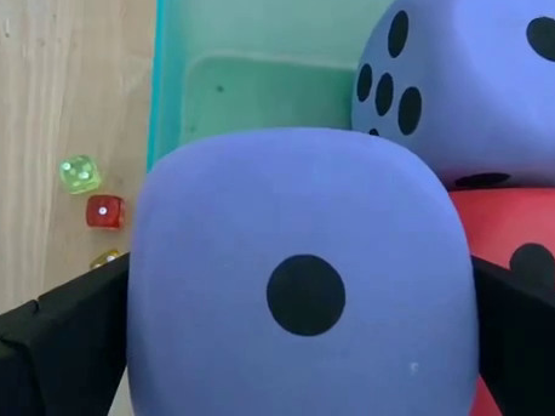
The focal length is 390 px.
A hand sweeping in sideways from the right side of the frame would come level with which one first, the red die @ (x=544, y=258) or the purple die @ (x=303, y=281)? the red die
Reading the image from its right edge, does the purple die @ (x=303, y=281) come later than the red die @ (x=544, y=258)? yes
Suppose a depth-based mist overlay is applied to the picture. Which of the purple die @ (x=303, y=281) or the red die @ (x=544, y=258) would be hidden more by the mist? the red die
